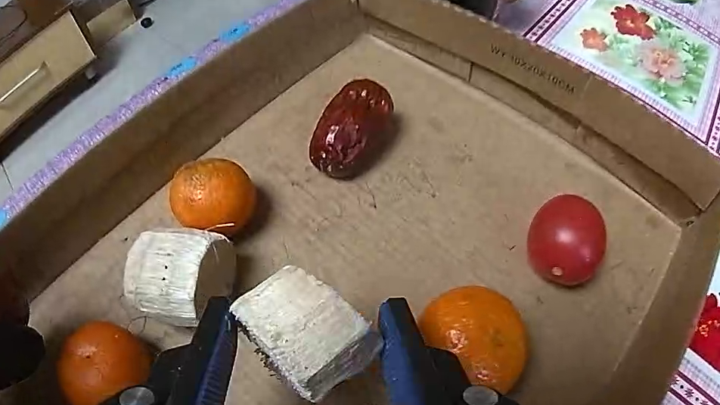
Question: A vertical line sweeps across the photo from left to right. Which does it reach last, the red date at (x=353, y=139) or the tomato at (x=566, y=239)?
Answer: The tomato

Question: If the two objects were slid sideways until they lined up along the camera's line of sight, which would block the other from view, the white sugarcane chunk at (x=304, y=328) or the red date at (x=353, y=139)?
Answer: The white sugarcane chunk

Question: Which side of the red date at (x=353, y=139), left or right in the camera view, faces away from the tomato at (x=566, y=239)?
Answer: Left

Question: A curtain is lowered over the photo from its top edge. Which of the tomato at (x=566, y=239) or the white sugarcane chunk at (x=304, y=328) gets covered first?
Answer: The tomato

